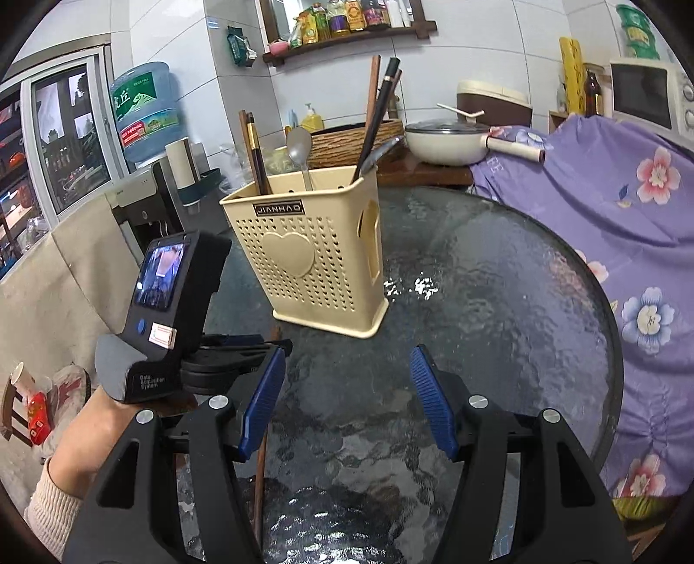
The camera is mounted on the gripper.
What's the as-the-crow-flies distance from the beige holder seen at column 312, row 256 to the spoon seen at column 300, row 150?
11.4 centimeters.
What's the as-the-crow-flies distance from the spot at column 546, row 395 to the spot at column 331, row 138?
81.9 centimeters.
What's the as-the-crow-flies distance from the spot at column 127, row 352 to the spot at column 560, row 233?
78.6 centimeters.
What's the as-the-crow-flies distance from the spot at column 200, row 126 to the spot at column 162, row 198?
34.7 centimeters.
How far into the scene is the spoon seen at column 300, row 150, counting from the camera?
24.6 centimeters.
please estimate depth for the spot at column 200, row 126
81.3 centimeters.
